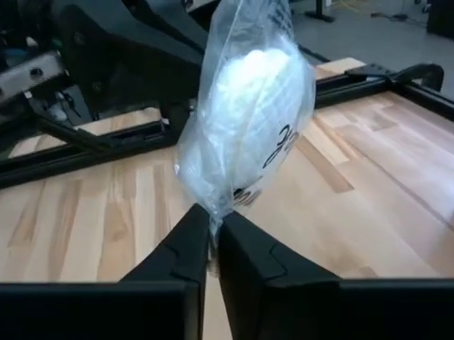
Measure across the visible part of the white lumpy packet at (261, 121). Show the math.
Physical size ≈ 3.9 cm
Opposite edges: (197, 104), (300, 131)
Apparent size = sqrt((300 - 197)^2 + (131 - 104)^2) = 106 px
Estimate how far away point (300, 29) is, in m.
3.982
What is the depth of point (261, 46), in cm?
10.4
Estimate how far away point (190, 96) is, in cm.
13.5
